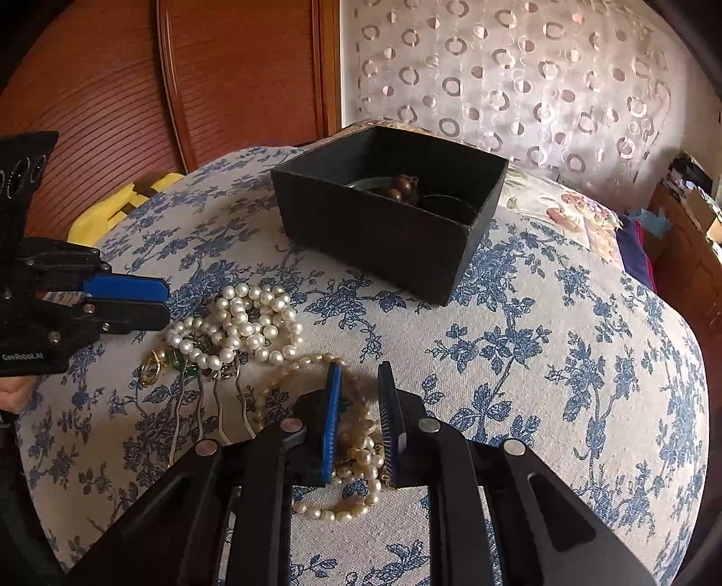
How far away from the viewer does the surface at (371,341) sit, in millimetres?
143
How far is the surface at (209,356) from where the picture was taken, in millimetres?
126
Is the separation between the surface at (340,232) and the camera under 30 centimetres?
Yes.
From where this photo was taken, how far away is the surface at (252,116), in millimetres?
809
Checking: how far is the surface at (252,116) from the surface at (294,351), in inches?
41.7
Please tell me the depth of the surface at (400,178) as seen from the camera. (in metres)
0.181
